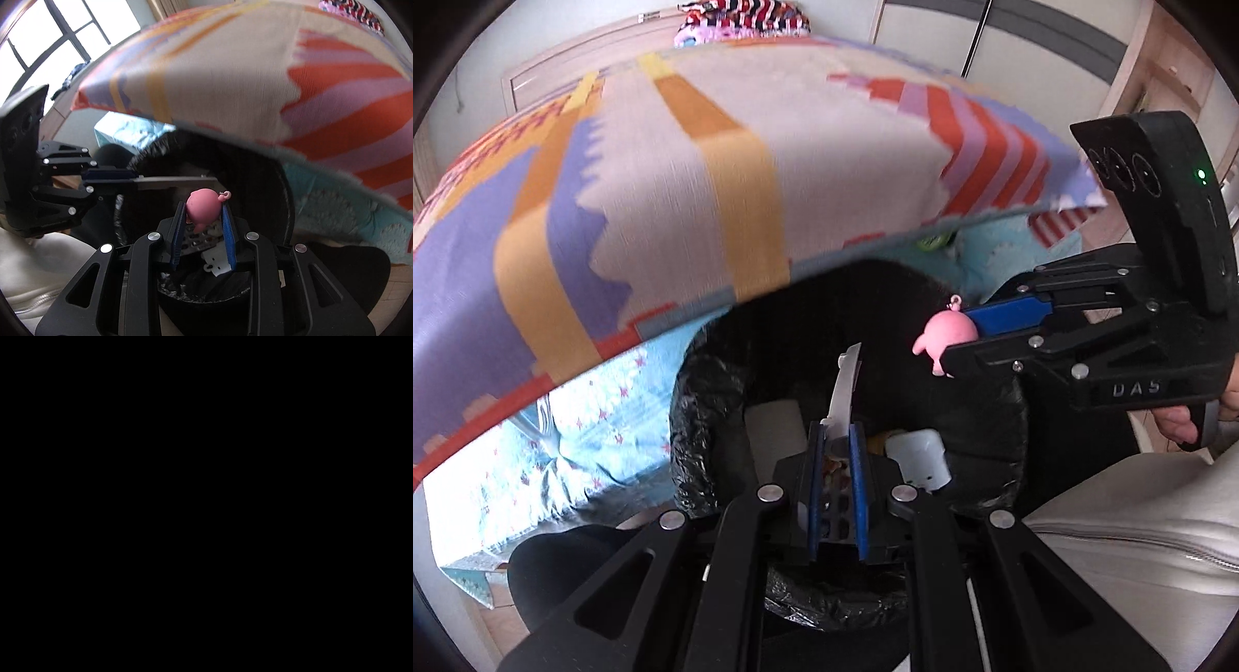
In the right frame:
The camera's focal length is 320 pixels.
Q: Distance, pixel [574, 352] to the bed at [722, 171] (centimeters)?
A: about 8.9 centimetres
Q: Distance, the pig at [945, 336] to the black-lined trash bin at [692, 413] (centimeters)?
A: about 13.3 centimetres
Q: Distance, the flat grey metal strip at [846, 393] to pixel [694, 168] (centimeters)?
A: about 11.2 centimetres
